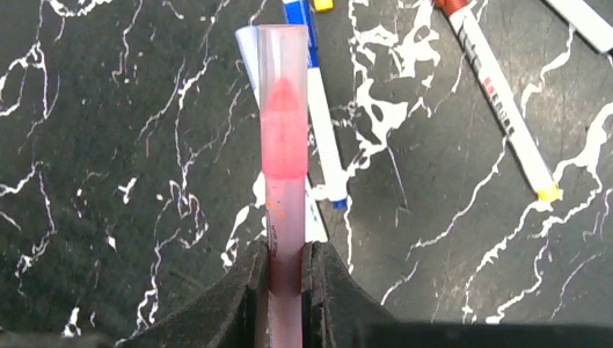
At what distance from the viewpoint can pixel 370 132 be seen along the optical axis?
0.256 m

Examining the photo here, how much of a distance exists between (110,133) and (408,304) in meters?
0.189

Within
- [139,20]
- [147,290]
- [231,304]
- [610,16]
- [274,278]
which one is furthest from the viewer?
[147,290]

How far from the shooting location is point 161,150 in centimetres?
27.9

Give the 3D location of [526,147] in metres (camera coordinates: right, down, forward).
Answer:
(0.103, -0.012, 0.233)

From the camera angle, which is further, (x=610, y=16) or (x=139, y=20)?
(x=139, y=20)

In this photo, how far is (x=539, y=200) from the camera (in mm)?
246

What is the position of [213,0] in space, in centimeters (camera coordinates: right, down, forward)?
(-4.7, -8.8, 26.0)

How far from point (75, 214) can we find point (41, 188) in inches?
1.02

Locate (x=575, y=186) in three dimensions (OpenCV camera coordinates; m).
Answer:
(0.131, 0.006, 0.242)

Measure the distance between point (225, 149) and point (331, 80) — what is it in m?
0.068

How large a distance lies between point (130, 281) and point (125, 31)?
0.142m

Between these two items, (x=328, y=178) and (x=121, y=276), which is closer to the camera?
(x=328, y=178)

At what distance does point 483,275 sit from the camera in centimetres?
25.7

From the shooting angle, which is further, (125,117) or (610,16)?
(125,117)

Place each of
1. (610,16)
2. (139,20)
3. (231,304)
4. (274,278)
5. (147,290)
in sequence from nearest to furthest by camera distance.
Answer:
(231,304)
(274,278)
(610,16)
(139,20)
(147,290)

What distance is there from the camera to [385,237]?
0.865 ft

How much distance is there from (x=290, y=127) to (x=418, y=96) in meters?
0.137

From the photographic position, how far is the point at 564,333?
34mm

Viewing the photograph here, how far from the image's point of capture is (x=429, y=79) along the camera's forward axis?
0.246m

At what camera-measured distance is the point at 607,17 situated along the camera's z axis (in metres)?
0.227

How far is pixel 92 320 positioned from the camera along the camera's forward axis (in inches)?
12.11

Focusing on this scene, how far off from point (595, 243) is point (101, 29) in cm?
27.8
